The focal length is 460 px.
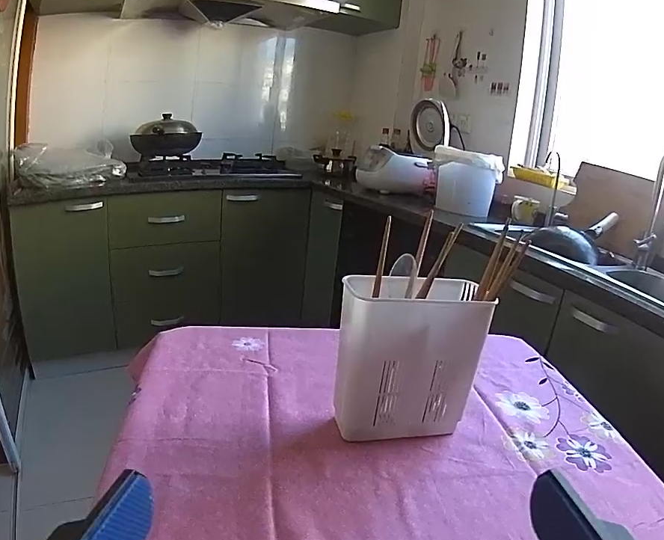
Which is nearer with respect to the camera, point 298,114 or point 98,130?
point 98,130

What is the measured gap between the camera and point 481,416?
0.496 m

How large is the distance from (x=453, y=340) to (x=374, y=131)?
2.064 m

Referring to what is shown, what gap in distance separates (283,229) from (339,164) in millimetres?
488

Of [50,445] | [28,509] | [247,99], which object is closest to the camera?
[28,509]

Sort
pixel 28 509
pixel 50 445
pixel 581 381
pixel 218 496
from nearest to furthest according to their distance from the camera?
1. pixel 218 496
2. pixel 581 381
3. pixel 28 509
4. pixel 50 445

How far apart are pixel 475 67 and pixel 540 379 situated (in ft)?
5.393

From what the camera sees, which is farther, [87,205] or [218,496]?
[87,205]

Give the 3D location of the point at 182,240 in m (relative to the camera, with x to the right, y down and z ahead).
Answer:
(-0.599, -0.132, 1.796)

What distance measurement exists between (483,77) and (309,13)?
82.9 cm

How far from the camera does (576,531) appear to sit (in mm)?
76

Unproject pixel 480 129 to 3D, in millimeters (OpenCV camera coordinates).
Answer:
(620, -615, 1835)

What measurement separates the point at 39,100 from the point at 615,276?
7.748ft

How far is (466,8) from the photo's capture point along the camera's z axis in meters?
1.812

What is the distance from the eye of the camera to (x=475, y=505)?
0.357 meters

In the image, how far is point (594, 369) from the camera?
0.854 meters

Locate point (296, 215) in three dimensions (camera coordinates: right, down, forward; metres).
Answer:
(-0.154, -0.242, 2.001)

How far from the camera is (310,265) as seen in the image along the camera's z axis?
6.752 ft

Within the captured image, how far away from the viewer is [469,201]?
1483 millimetres

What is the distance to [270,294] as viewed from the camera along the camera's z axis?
2065 mm

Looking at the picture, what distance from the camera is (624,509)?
34.5 centimetres

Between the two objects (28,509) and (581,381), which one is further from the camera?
(28,509)

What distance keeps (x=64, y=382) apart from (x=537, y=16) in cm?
246.0
